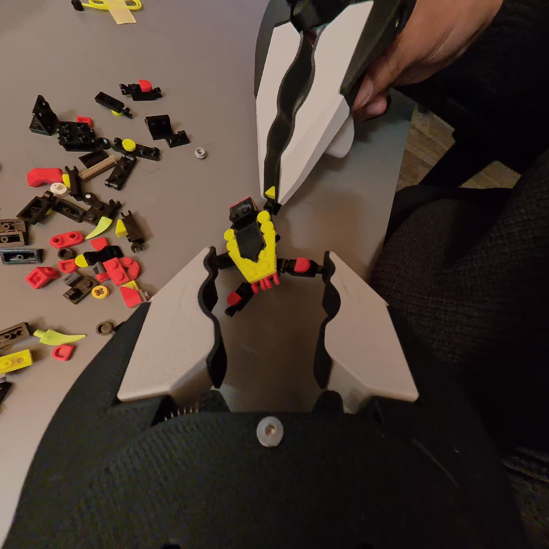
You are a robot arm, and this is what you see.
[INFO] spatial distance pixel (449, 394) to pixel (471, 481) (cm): 1.9
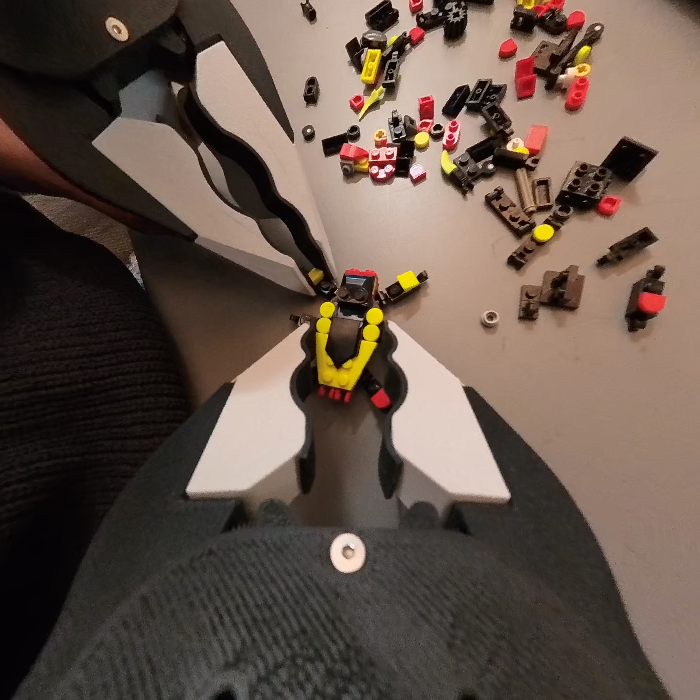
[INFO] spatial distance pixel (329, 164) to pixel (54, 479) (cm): 21.1
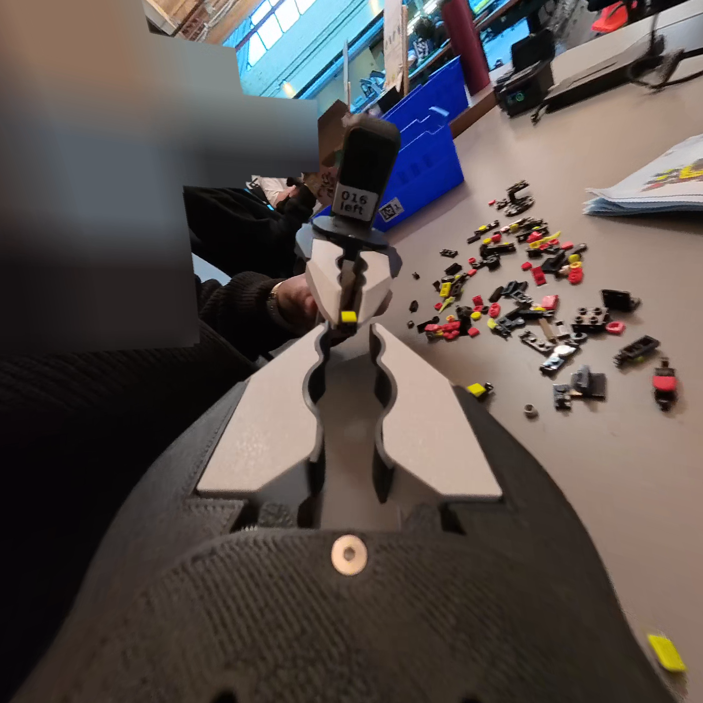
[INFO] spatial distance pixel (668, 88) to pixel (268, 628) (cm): 57.9
